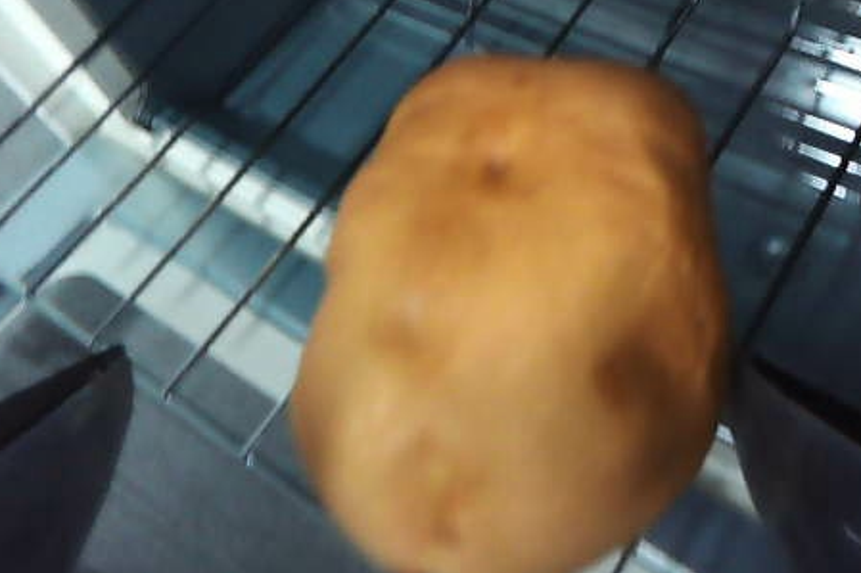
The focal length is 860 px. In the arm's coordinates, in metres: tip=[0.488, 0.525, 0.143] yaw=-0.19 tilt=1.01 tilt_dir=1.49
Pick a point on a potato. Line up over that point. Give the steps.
Potato: at (516, 322)
Where the gripper would land: (444, 368)
Error right in the image ~ 0.013 m
Error up in the image ~ -0.005 m, after correcting for the viewing angle (in raw pixels, the point is above the landing spot)
Image right, in the arm's axes = (cos(yaw), sin(yaw)) = (cos(-0.19), sin(-0.19)) = (0.982, -0.189)
Image up, in the arm's axes = (-sin(yaw), cos(yaw)) = (0.189, 0.982)
Move = error right * image right + error up * image up = 0.013 * (0.982, -0.189) + (-0.005) * (0.189, 0.982) = (0.012, -0.007) m
Target = tip + move = (0.488, 0.525) + (0.012, -0.007) = (0.500, 0.518) m
Distance to move = sqrt(0.012**2 + (-0.007)**2) = 0.014 m
Lined up already (within 0.02 m)? 0.014 < 0.02, so yes
